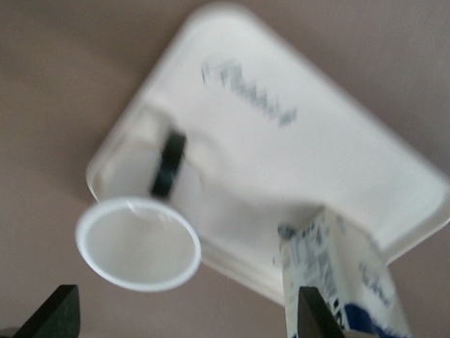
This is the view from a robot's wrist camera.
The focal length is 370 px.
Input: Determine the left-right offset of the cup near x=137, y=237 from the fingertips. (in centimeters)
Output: left 5.9 centimeters
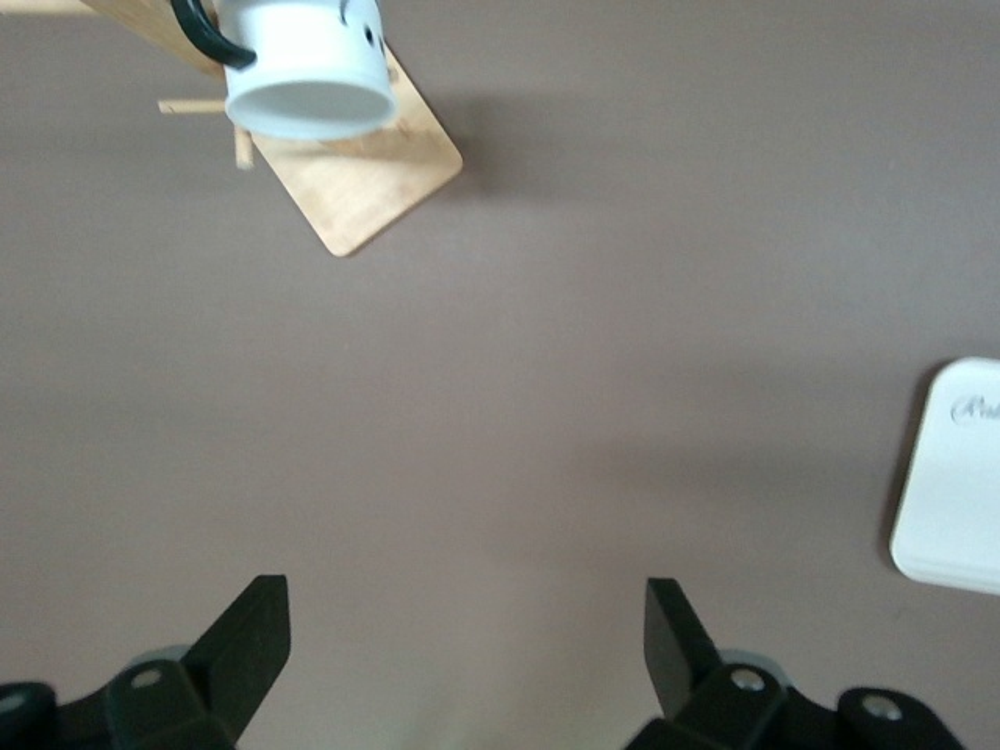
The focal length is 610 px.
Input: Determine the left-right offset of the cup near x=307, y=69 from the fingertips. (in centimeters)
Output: left 9.0 centimeters
